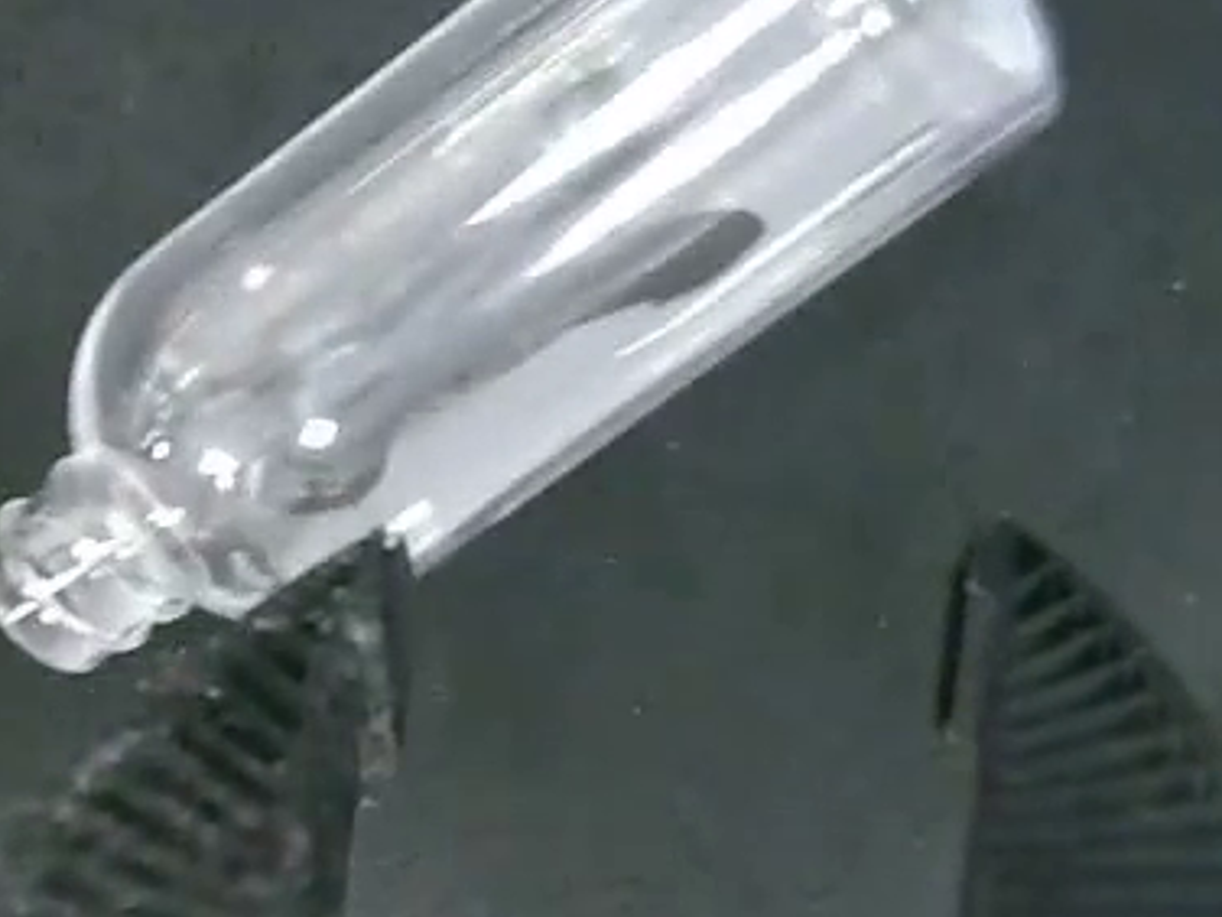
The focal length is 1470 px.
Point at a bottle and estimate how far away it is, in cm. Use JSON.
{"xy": [781, 40], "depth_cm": 12.9}
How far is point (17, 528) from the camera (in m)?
0.14
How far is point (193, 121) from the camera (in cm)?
15.2
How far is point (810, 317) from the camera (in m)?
0.17
